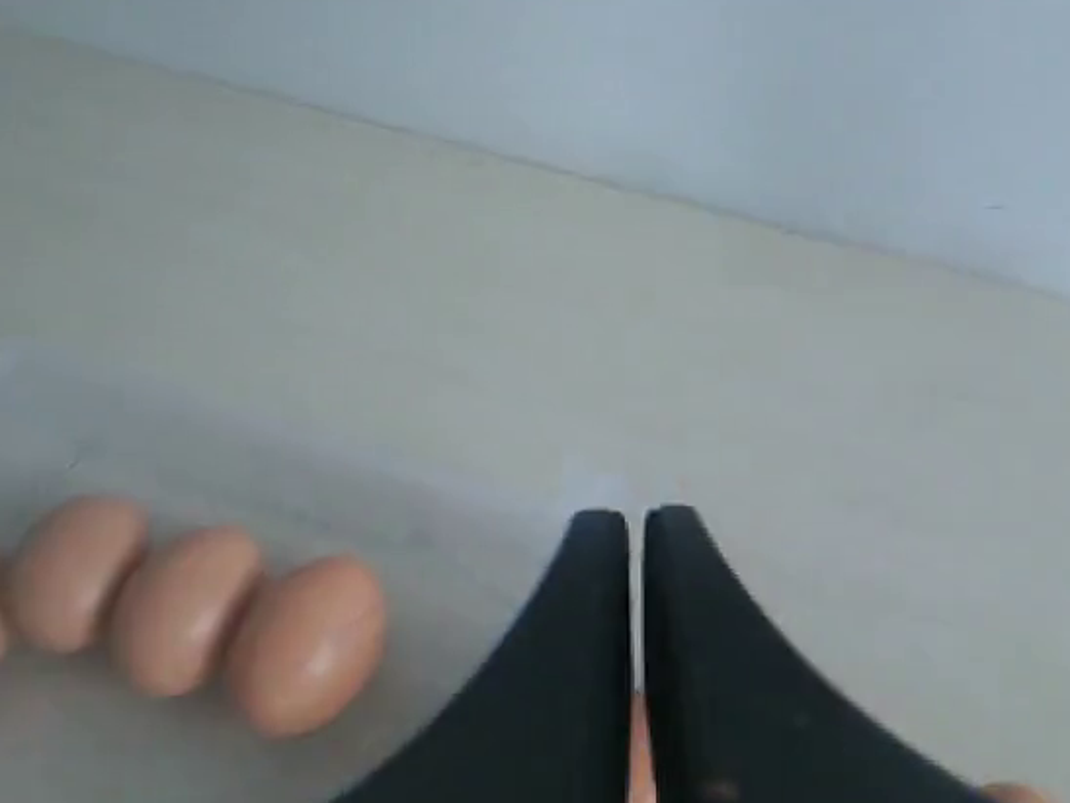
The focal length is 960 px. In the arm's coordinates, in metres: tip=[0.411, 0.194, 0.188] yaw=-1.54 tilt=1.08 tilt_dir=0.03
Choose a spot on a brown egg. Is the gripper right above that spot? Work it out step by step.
Brown egg: pixel (305, 651)
Spot straight below the gripper: below the picture
Gap right in the picture ~ -0.092 m
Gap up in the picture ~ 0.062 m
Picture right, in the arm's axes = (cos(yaw), sin(yaw)) = (cos(-1.54), sin(-1.54)) = (0.031, -1.000)
Picture up, in the arm's axes = (-sin(yaw), cos(yaw)) = (1.000, 0.031)
Move = gap right * picture right + gap up * picture up = -0.092 * (0.031, -1.000) + 0.062 * (1.000, 0.031) = (0.059, 0.094) m
Target = tip + move = (0.411, 0.194) + (0.059, 0.094) = (0.470, 0.288) m
Length of the move = sqrt(0.059**2 + 0.094**2) = 0.111 m
Lined up (within 0.02 m)? 0.111 >= 0.02, so no
